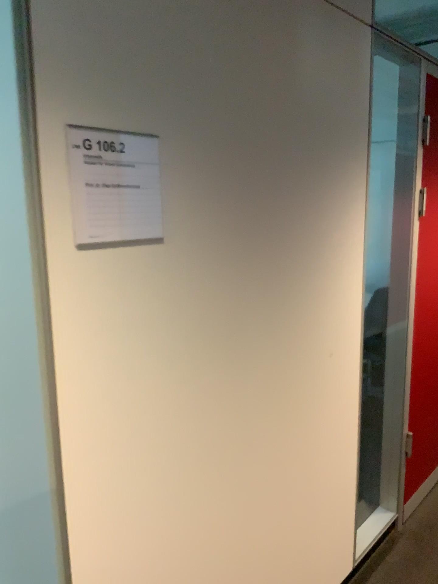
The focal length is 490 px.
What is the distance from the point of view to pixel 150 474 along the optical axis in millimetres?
1112

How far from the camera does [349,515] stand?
1933mm

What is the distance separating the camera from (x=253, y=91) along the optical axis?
124 cm

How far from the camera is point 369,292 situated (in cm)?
218

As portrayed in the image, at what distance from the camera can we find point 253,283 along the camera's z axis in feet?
4.35

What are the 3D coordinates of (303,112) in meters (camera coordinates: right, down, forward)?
(0.25, -0.50, 1.42)

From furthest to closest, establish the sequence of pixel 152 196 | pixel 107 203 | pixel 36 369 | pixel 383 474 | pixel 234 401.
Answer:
pixel 383 474 → pixel 234 401 → pixel 152 196 → pixel 107 203 → pixel 36 369

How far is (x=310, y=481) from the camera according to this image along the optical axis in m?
1.67

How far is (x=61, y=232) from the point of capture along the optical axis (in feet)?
2.90

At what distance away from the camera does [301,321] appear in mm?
1527

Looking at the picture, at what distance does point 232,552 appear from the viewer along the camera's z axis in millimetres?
1370

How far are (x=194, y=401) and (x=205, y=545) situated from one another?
0.40 metres

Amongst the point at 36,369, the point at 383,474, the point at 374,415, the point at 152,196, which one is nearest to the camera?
the point at 36,369

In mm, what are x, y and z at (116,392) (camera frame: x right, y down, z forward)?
(-210, 221, 1018)

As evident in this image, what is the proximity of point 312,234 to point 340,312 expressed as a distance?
34 centimetres

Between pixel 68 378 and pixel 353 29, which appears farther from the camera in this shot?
pixel 353 29

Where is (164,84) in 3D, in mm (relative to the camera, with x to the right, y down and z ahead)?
(-112, -420, 1028)

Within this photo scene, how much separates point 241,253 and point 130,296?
14.5 inches

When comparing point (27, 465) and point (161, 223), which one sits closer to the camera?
point (27, 465)

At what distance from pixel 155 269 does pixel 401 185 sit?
4.79ft

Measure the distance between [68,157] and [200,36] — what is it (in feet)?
1.48

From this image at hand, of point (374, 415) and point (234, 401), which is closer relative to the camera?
point (234, 401)

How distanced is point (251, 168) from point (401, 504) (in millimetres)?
2007
